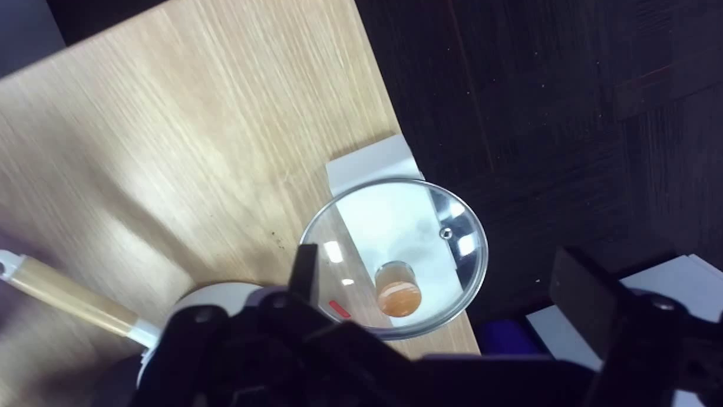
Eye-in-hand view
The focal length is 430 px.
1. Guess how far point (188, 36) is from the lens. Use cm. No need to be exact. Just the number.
36
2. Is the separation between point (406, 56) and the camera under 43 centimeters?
No.
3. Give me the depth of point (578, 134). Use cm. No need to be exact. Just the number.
115
